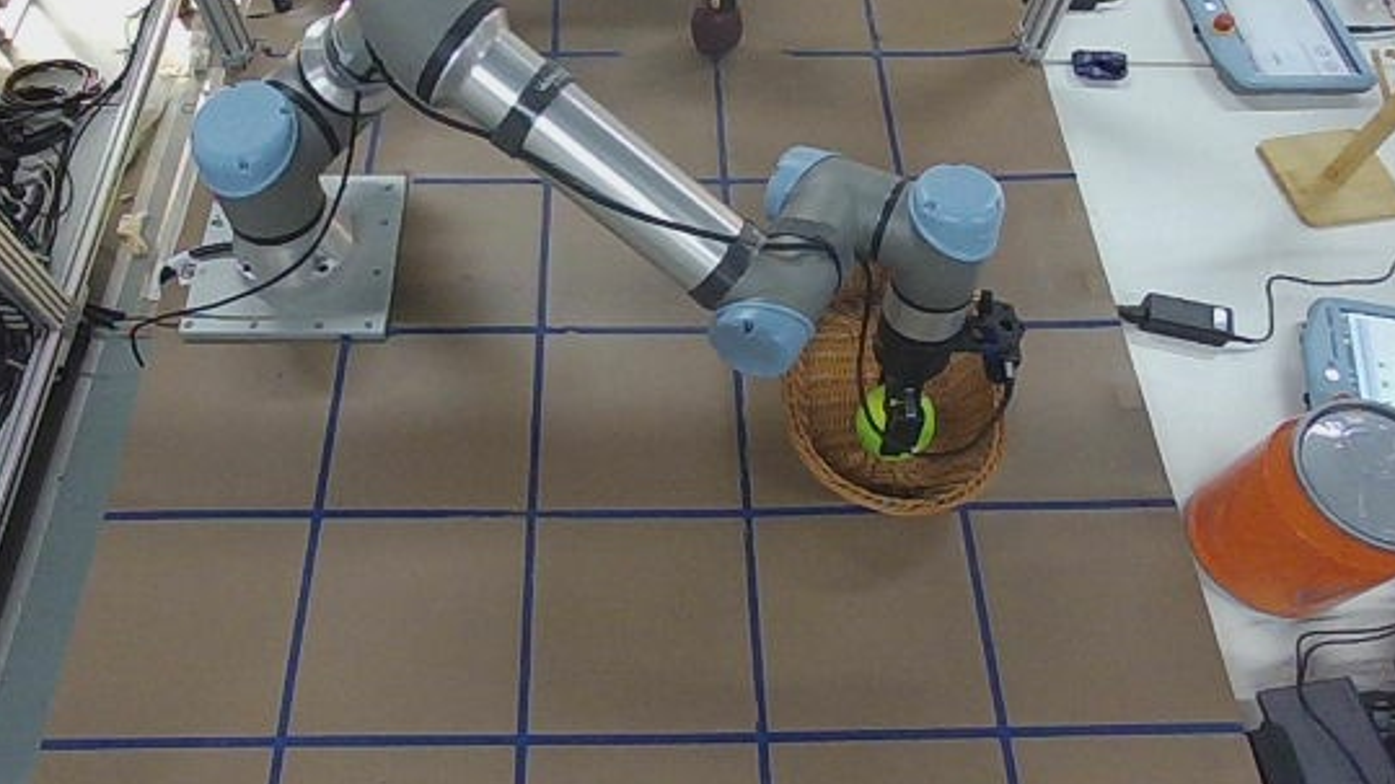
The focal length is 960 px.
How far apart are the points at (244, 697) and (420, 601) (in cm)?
19.4
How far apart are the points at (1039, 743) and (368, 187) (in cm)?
103.0
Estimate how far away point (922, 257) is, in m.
0.79
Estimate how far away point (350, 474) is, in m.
1.09
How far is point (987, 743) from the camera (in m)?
0.94
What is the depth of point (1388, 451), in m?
0.95
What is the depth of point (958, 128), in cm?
134.6
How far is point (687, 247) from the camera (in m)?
0.75
